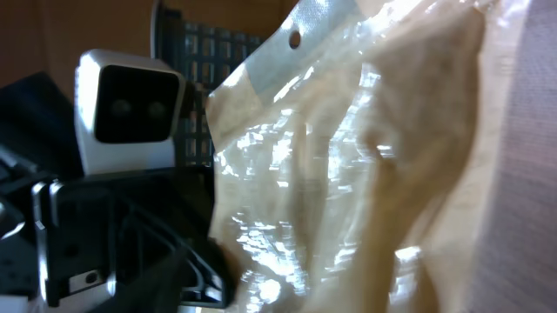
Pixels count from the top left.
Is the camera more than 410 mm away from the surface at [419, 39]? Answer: No
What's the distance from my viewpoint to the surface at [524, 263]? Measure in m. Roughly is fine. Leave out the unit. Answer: 0.20
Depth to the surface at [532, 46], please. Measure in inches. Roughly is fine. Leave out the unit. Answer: 8
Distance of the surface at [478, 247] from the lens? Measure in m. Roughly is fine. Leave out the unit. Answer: 0.23
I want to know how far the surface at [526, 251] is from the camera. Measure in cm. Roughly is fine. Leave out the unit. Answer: 20
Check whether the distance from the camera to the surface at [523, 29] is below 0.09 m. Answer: No
